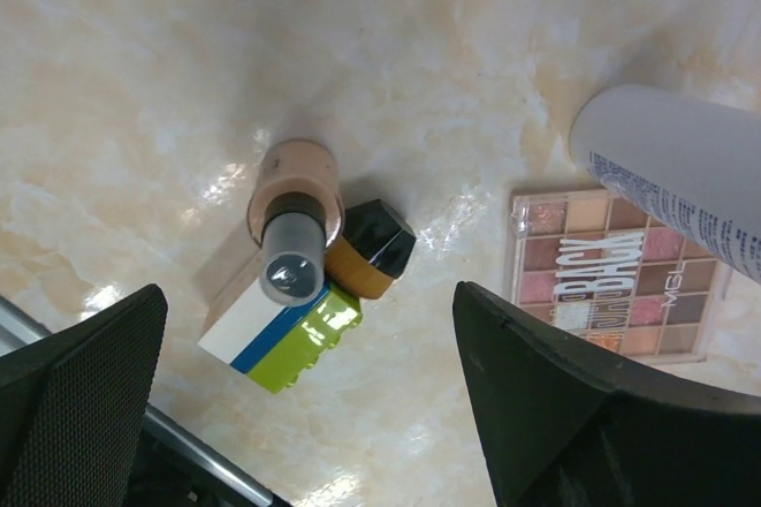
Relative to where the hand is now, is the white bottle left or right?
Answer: right
